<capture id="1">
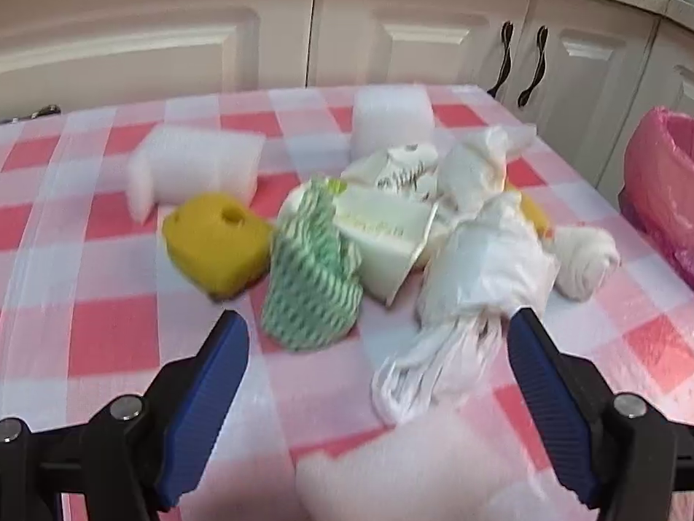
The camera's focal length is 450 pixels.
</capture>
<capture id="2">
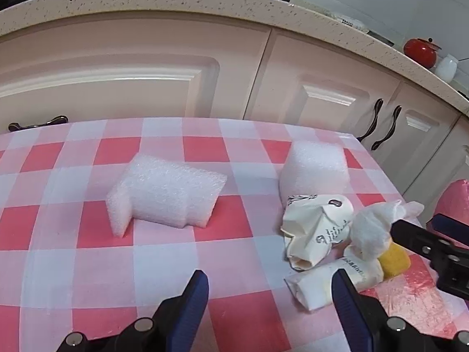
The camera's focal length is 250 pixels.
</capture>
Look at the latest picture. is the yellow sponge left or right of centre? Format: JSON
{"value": "right"}
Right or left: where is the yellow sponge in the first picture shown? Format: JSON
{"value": "left"}
